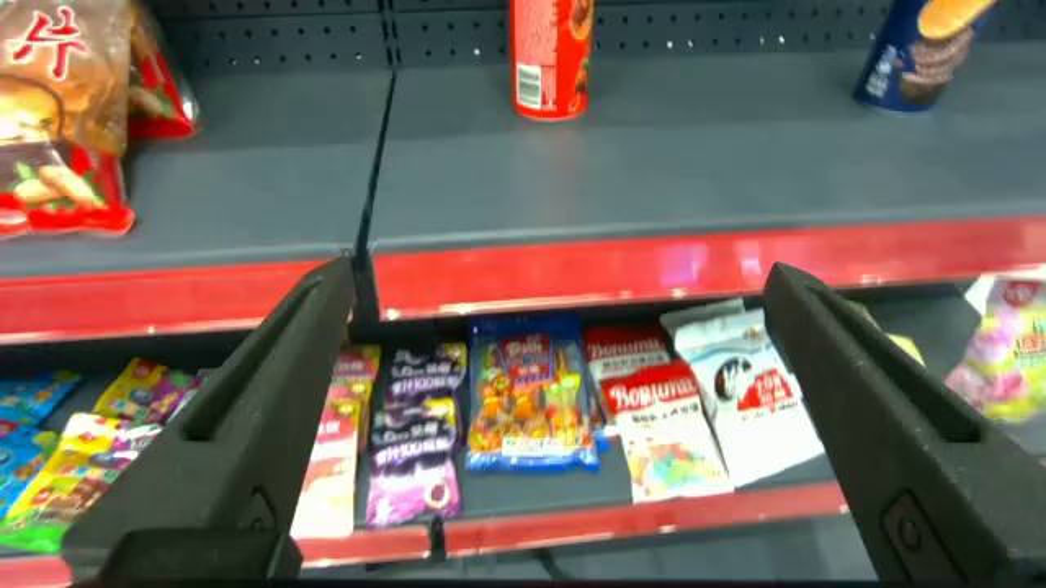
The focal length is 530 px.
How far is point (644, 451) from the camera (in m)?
0.672
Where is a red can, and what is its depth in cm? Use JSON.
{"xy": [548, 59], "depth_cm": 42.3}
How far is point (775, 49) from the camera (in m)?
0.564
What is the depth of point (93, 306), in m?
0.337
